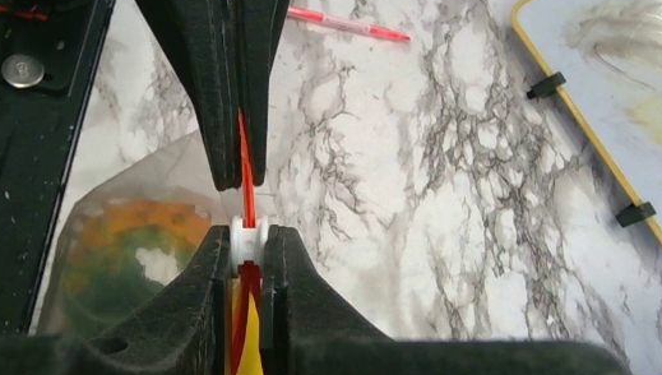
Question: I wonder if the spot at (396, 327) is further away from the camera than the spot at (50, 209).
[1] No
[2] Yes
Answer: 2

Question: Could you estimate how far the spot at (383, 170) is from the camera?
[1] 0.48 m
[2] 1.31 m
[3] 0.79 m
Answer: 1

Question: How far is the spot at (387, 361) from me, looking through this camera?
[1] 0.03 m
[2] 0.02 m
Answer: 1

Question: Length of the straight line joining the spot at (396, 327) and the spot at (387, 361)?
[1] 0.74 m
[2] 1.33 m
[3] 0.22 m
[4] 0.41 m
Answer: 4

